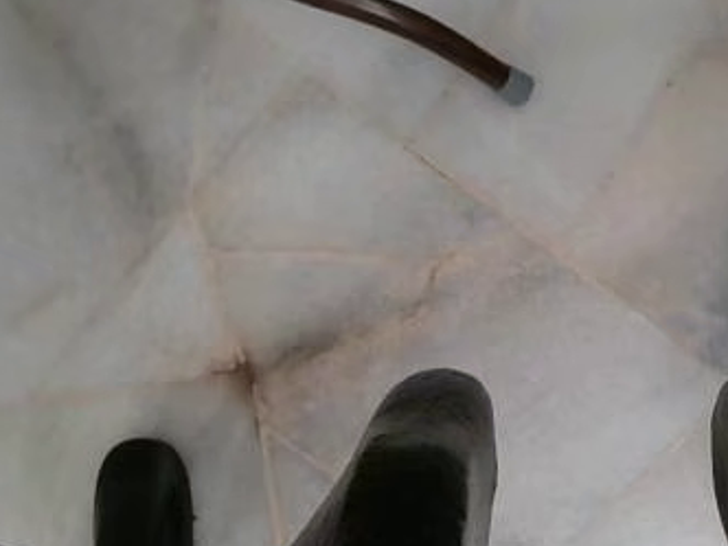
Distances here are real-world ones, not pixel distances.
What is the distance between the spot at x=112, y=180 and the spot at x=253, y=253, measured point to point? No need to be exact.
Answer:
approx. 0.13 m
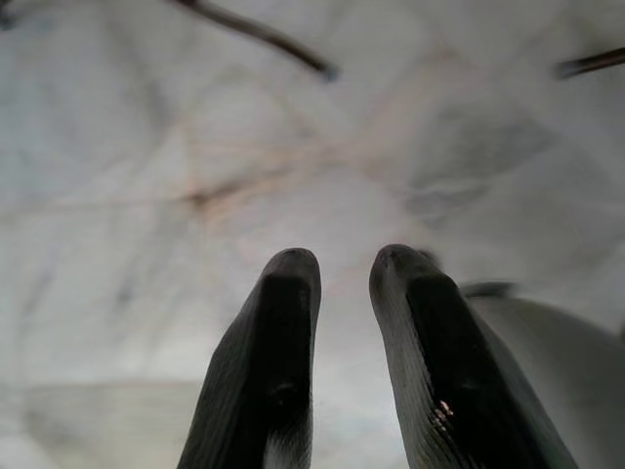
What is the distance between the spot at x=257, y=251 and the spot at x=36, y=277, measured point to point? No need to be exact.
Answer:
approx. 0.48 m
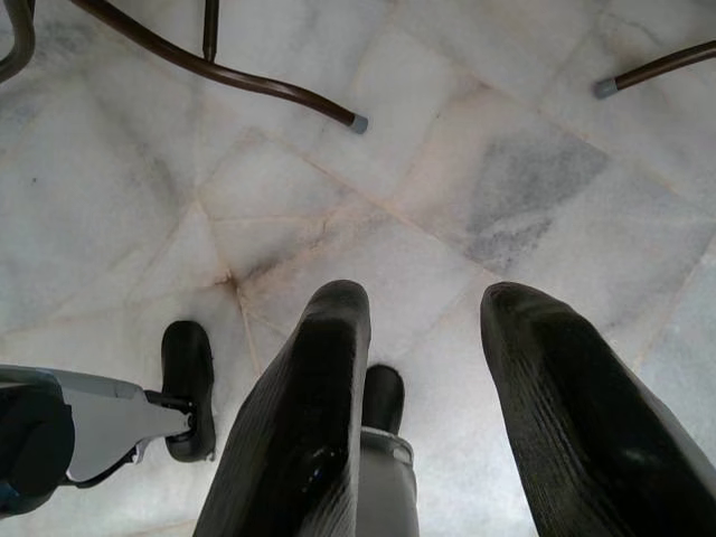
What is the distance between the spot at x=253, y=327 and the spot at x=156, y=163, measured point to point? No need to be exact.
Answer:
approx. 0.30 m
